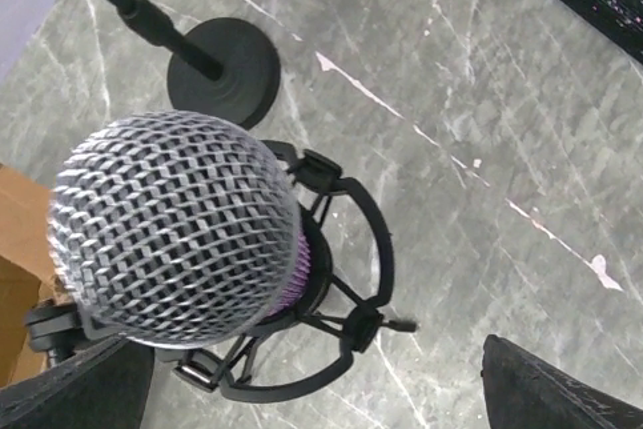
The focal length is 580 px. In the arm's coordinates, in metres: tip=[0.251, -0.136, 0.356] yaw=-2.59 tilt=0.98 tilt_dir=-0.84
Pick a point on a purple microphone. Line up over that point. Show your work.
Purple microphone: at (173, 228)
Spot straight below the gripper: (368, 337)
Offset right in the picture ≈ -0.014 m
Offset up in the picture ≈ 0.024 m
Picture right, in the arm's axes = (cos(yaw), sin(yaw)) = (cos(-2.59), sin(-2.59)) = (-0.852, -0.524)
Picture up, in the arm's axes = (-sin(yaw), cos(yaw)) = (0.524, -0.852)
Move = offset right × picture right + offset up × picture up = -0.014 × (-0.852, -0.524) + 0.024 × (0.524, -0.852) = (0.025, -0.013) m
Target = tip + move = (0.251, -0.136) + (0.025, -0.013) = (0.276, -0.149) m
Length of the move = √(0.025² + (-0.013)²) = 0.028 m
Lined up already (within 0.02 m)? 0.028 ≥ 0.02, so no
